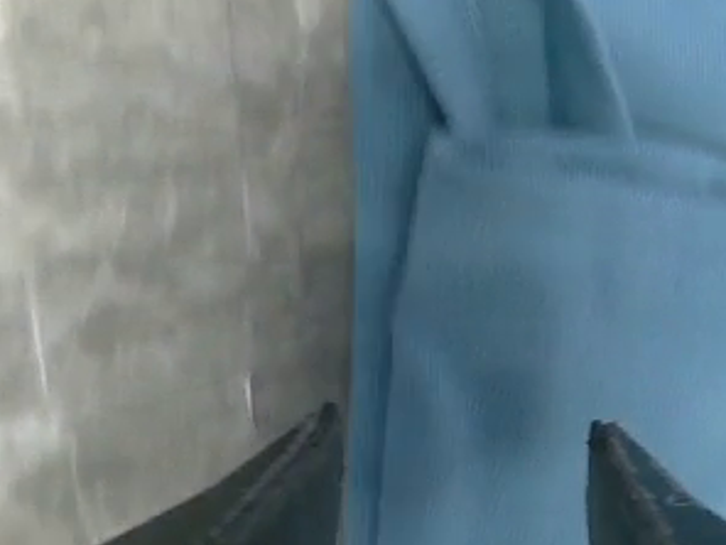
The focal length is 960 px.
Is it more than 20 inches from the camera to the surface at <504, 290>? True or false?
False
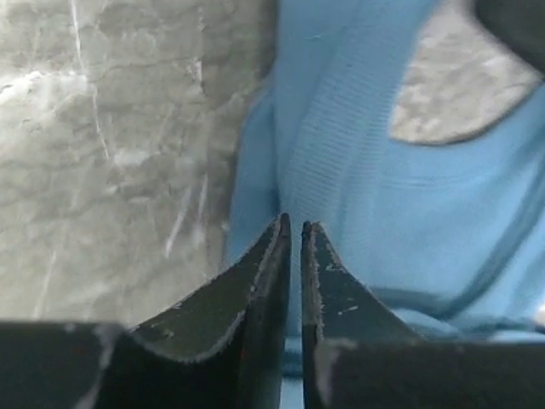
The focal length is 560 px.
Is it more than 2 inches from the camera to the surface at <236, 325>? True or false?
True
